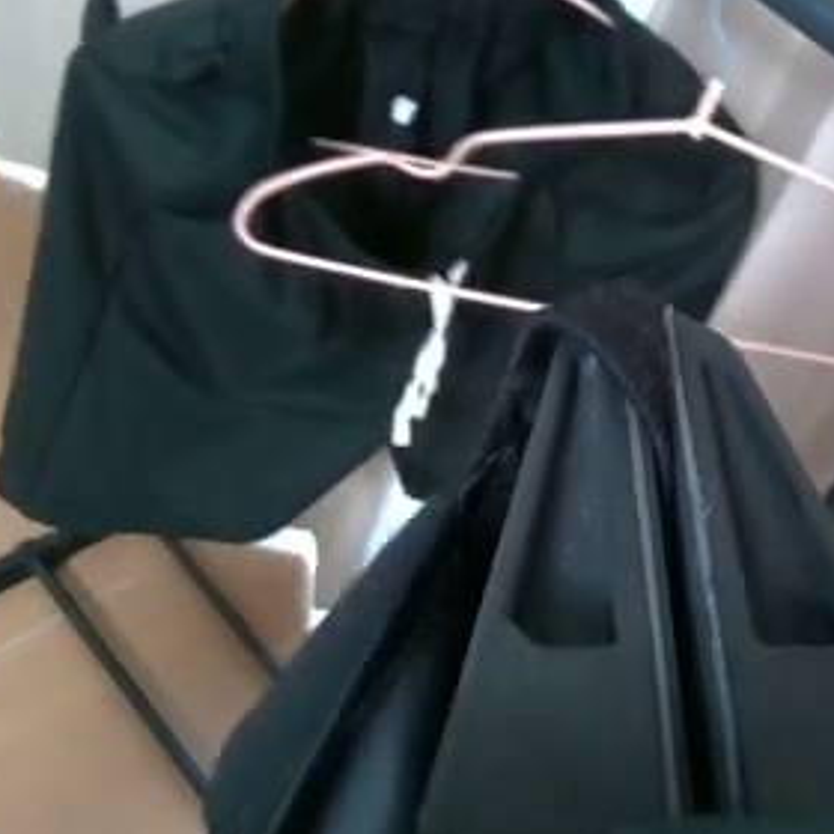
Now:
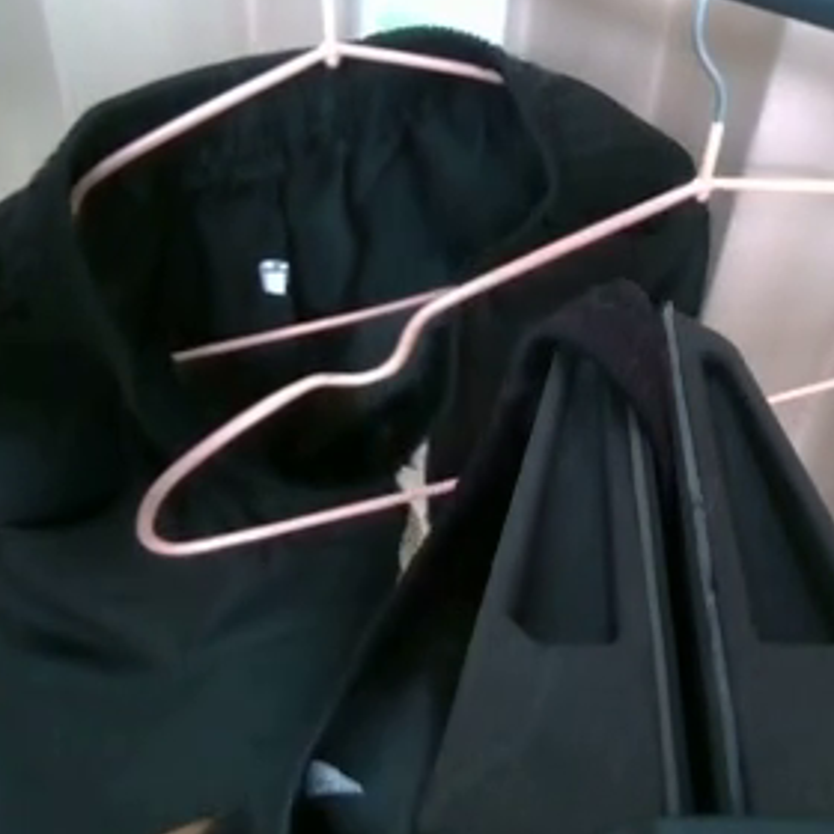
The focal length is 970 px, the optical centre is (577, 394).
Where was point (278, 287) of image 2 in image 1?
[403, 118]
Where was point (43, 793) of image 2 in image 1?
[104, 437]
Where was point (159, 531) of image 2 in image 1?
[249, 226]
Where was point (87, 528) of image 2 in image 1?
[209, 225]
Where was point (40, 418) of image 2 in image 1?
[209, 134]
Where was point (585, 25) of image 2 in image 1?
[721, 26]
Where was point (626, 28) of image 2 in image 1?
[753, 39]
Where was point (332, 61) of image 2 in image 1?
out of view
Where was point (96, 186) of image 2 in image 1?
out of view
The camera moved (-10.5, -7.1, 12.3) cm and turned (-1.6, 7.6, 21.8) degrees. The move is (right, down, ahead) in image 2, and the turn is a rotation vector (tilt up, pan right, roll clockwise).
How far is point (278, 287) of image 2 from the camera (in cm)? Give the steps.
Match in image 1: (403, 118)
Lens distortion: small
Without the rotation = (403, 118) rotated by (1.6, -7.6, -21.8) degrees = (166, 191)
Parallax in x = 166 − 278 = -112 px
Pixels from centre = 166 − 577 = -411 px
Depth = (focal length × move right − pixels from centre × move ahead) / parallax = (970 × (-10.5) − (-411) × 12.3) / (-112) = (-10185 − (-5055.3)) / (-112) = -5129.7 / (-112) = 45.8 cm
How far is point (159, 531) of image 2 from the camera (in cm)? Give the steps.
Match in image 1: (249, 226)
Lens distortion: small
Without the rotation = (249, 226) rotated by (1.6, -7.6, -21.8) degrees = (52, 356)
Parallax in y = 356 − 531 = -175 px
Pixels from centre = 356 − 394 = -38 px
Depth = (focal length × move down − pixels from centre × move ahead) / parallax = (970 × (-7.1) − (-38) × 12.3) / (-175) = (-6887 − (-467.4)) / (-175) = -6419.6 / (-175) = 36.7 cm
